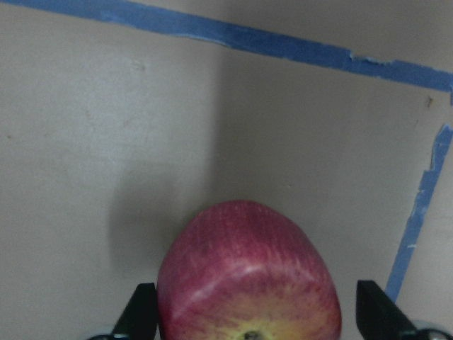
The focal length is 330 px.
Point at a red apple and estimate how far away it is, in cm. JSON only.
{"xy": [244, 276], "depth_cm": 11.2}
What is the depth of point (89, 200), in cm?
15.3
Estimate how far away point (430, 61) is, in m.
0.160
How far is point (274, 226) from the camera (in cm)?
13.8
